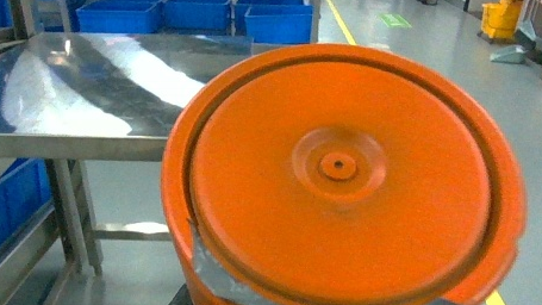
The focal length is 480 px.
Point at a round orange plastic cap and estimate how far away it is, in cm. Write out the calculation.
Location: (338, 181)
Endpoints: (189, 174), (490, 195)
Span in pixels = √((490 - 189)² + (195 - 174)²) = 302 px
Actual span ≈ 4.0 cm
Distance from the camera = focal length · actual span / span in pixels = 480 · 4.0 / 302 = 6.4 cm
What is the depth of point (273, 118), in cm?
6.7
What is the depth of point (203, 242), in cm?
6.2
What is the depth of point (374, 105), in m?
0.067
